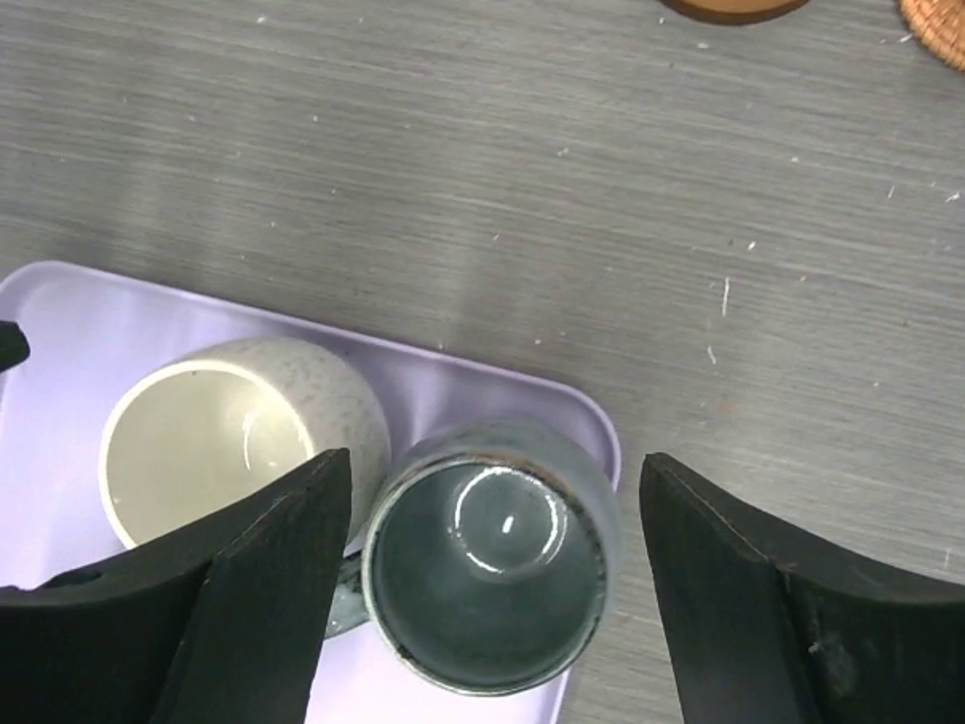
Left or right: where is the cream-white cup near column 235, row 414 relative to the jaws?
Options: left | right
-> left
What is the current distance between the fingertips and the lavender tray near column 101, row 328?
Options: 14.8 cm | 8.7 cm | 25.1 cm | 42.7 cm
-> 25.1 cm
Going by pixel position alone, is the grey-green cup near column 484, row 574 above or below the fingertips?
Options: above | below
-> below
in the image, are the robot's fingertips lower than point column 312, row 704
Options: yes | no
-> no
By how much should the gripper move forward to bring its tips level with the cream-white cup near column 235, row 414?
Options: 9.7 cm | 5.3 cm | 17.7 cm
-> 9.7 cm
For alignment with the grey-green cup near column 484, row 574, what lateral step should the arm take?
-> 0.6 cm left
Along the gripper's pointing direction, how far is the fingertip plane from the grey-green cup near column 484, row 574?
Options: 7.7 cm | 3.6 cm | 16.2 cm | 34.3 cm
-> 3.6 cm
